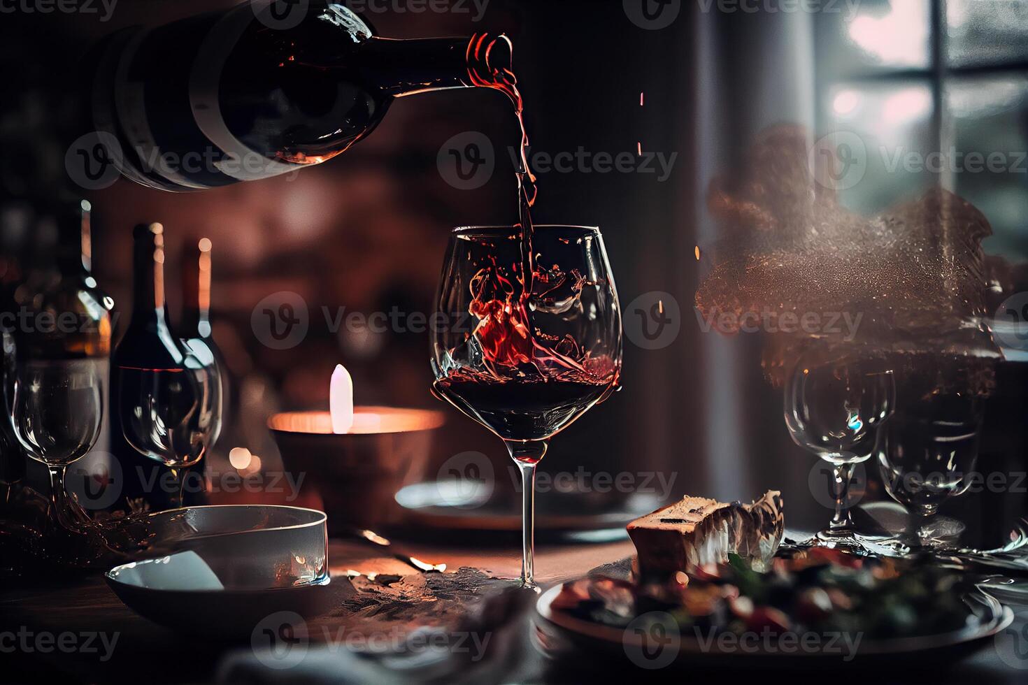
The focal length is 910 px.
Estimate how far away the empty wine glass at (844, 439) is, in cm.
78.0
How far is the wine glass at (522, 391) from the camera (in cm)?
62.9
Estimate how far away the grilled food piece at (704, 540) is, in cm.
61.6
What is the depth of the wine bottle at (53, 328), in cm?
77.9
